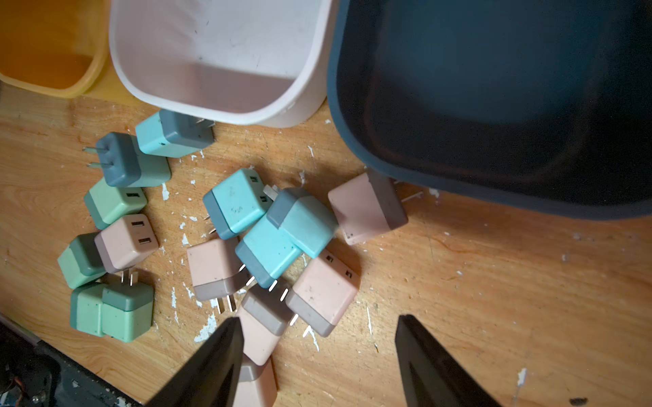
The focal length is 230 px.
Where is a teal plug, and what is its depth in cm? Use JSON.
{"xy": [80, 260], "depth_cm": 23.7}
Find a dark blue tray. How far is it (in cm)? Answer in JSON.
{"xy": [490, 99], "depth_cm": 15.5}
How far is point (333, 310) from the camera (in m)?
0.164
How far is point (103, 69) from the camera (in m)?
0.174
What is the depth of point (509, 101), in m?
0.152
